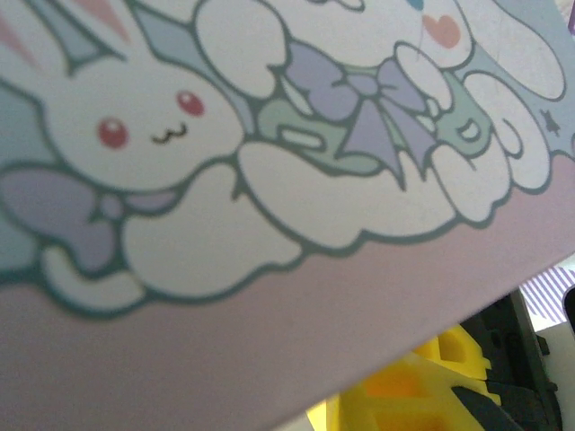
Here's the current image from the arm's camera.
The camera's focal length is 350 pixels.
1. Is pixel column 382, row 144 nearer than 10 centimeters to the camera or not?
yes
2. Estimate, in the real 3D scene, the distance from pixel column 509, row 69 to pixel column 327, row 93. Measure in cm. Use a full sentence.
Going straight from pixel column 509, row 69 to pixel column 327, row 93 covers 5.0 centimeters.
3. depth of pixel column 221, row 122
Measure in cm. Use a full sentence.
Pixel column 221, row 122 sits 4.9 centimeters from the camera.
4. Compare the depth of pixel column 136, row 287 and pixel column 455, row 70; which is closer to the camera? Use a full sentence.
Of pixel column 136, row 287 and pixel column 455, row 70, the lower depth value goes to pixel column 136, row 287.
5. What's the additional depth of pixel column 509, row 69 compared with pixel column 340, row 280? Measure in cm. Use a full sentence.
Compared with pixel column 340, row 280, pixel column 509, row 69 is farther from the lens by 2.7 centimeters.
6. distance camera pixel column 327, row 93
Measure in cm. Use a full sentence.
Judging by eye, pixel column 327, row 93 is 5.7 centimeters from the camera.
